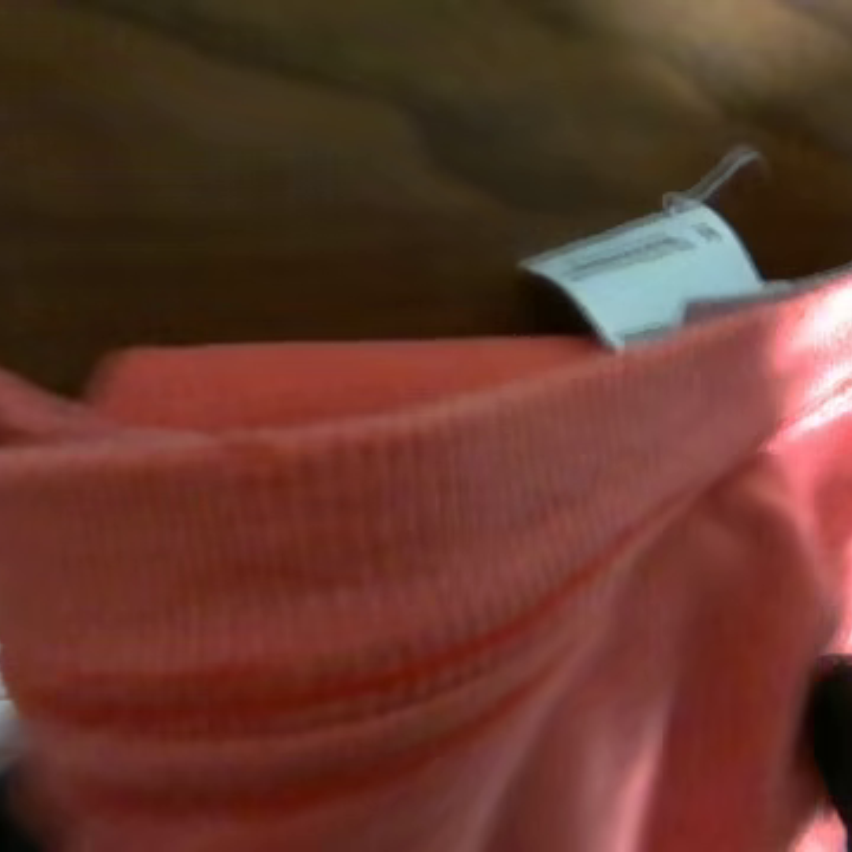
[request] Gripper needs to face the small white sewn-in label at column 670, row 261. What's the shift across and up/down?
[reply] The move is 2.3 cm right and 4.5 cm up.
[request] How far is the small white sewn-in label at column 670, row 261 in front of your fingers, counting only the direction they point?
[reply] About 4.0 cm, forward only.
